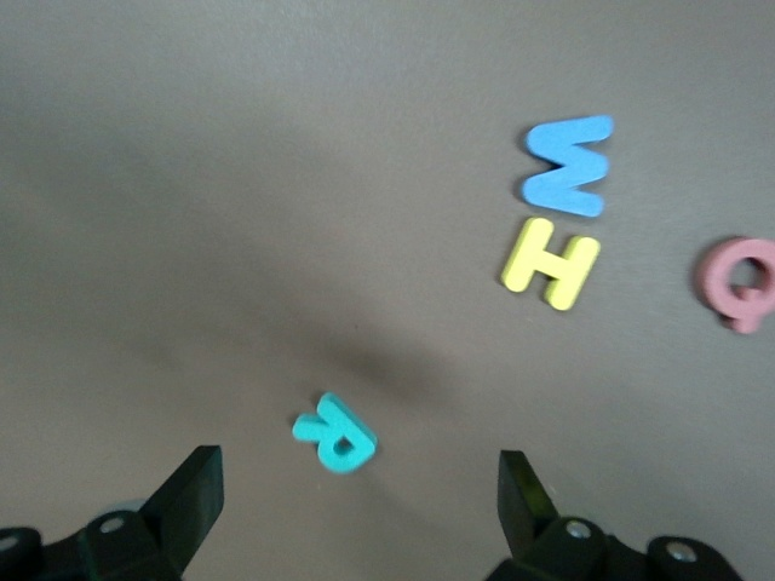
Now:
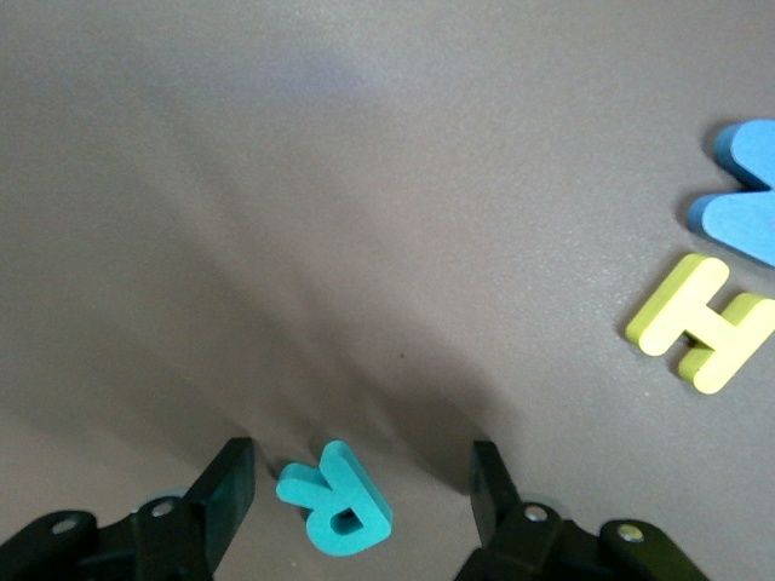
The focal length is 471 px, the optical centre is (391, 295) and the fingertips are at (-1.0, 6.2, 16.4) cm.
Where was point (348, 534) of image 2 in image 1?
[346, 455]
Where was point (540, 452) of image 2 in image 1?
[471, 376]
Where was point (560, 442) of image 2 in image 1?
[482, 366]
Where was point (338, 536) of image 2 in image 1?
[340, 458]
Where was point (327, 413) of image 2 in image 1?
[316, 374]
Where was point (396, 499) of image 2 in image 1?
[376, 425]
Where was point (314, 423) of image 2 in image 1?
[309, 382]
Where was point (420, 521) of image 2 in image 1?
[397, 437]
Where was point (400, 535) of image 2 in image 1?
[384, 449]
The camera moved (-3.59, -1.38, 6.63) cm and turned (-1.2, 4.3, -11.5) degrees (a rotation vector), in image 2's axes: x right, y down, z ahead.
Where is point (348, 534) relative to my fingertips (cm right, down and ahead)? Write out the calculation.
In image 1: (346, 455)
Lens distortion: small
Without the rotation = (346, 455) rotated by (1.2, -4.3, 11.5) degrees = (280, 430)
Parallax in y = 430 - 534 = -104 px
Pixels from centre = 430 - 295 = 135 px
Depth = (focal length × move down - pixels from centre × move ahead) / parallax = (471 × (-1.38) - 135 × 6.63) / (-104) = (-649.98 - 895.05) / (-104) = -1545.03 / (-104) = 14.9 cm
Right of the camera = (x - centre x) × depth / focal length = (348 - 391) × 14.9 / 471 = -1.4 cm
Down from the camera = (y - centre y) × depth / focal length = (534 - 295) × 14.9 / 471 = 7.6 cm
Offset = (right, down, depth) - fingertips = (-1.4, 7.6, 14.9) - (-1.0, 6.2, 16.4) = (-0.4, 1.4, -1.5) cm
Between the fingers? maybe
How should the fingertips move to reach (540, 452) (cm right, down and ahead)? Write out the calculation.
In image 1: (471, 376)
Lens distortion: small
Without the rotation = (471, 376) rotated by (1.2, -4.3, 11.5) degrees = (419, 376)
Parallax in x = 419 - 540 = -121 px
Pixels from centre = 419 - 391 = 28 px
Depth = (focal length × move right - pixels from centre × move ahead) / parallax = (471 × (-3.59) - 28 × 6.63) / (-121) = (-1690.89 - 185.64) / (-121) = -1876.53 / (-121) = 15.5 cm
Right of the camera = (x - centre x) × depth / focal length = (540 - 391) × 15.5 / 471 = 4.9 cm
Down from the camera = (y - centre y) × depth / focal length = (452 - 295) × 15.5 / 471 = 5.2 cm
Offset = (right, down, depth) - fingertips = (4.9, 5.2, 15.5) - (-1.0, 6.2, 16.4) = (5.9, -1.0, -0.9) cm
Between the fingers? no
